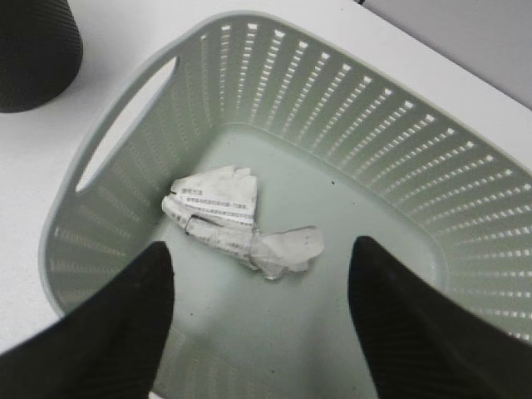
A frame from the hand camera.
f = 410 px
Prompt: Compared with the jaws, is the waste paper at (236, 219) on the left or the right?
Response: left

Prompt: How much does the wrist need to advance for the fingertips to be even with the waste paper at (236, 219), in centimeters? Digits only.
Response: 8.9

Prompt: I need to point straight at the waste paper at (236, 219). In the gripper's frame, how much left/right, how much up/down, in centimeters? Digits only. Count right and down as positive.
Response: -1.3, 3.3

